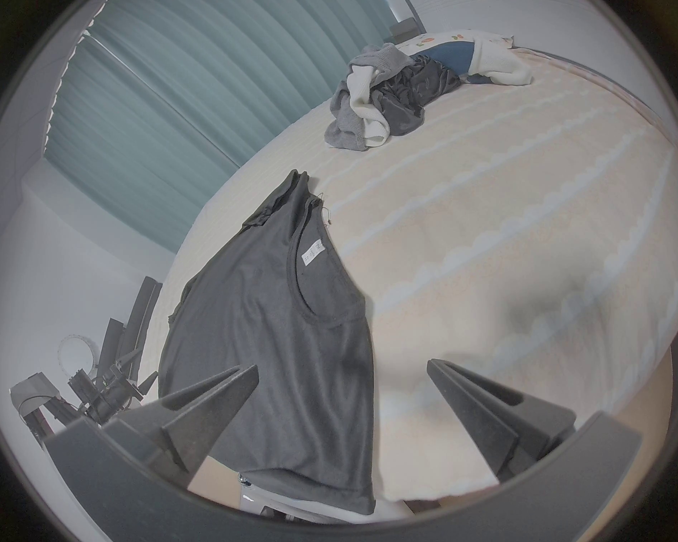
[INFO] less depth (point [434, 135] vs point [318, 424]): point [318, 424]
[INFO] farthest of point [449, 367] and point [325, 351]: point [325, 351]
[INFO] real distance point [325, 351] to point [387, 306]: 65 millimeters
[INFO] point [291, 417] depth value: 133 millimeters
[INFO] camera-to-point [387, 306] distance: 147 millimeters
[INFO] true distance point [318, 424] to point [291, 417]: 29 millimeters
[INFO] viewer distance to point [216, 209]: 832 millimeters
